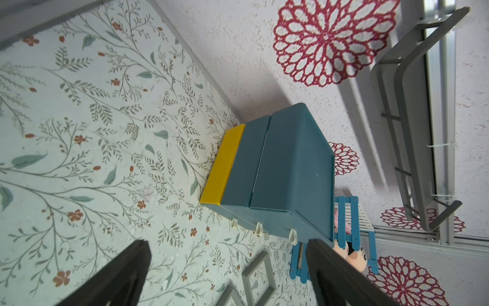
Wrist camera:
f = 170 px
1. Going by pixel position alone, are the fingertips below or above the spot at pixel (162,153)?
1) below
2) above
1
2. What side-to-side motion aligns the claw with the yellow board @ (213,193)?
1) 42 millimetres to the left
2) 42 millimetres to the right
1
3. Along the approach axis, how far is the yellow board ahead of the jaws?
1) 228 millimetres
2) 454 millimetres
1
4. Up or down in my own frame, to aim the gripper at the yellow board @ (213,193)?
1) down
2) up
1
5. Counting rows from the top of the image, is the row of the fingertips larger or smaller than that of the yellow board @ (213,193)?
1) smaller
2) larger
2
